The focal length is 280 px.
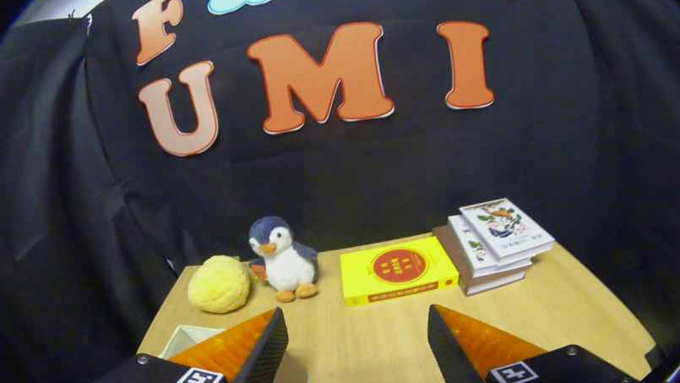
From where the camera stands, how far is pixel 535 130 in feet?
2.309

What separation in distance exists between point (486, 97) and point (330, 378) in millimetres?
873

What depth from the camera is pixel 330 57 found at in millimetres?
645

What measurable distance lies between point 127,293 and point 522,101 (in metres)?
1.635

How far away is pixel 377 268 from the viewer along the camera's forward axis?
627mm

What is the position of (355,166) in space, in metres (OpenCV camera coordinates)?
(0.043, -0.080, 0.782)

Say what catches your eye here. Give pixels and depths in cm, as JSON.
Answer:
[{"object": "light wooden table", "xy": [370, 365], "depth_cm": 40.4}, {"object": "black cloth wall", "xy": [353, 172], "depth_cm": 78.8}]

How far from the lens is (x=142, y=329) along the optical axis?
82.0 cm

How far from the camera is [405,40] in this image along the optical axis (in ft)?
2.034

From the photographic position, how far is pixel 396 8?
0.579 metres

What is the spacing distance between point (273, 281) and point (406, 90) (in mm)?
651

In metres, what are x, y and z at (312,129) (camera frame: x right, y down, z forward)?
(-0.075, -0.194, 0.740)

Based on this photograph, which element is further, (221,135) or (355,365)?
(221,135)

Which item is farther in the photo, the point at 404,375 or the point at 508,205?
the point at 508,205

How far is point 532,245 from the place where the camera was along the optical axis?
487 millimetres

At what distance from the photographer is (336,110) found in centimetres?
71.1

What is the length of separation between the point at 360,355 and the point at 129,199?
3.317 feet

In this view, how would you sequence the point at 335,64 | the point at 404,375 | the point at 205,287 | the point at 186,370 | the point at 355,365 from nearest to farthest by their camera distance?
the point at 186,370, the point at 404,375, the point at 355,365, the point at 205,287, the point at 335,64
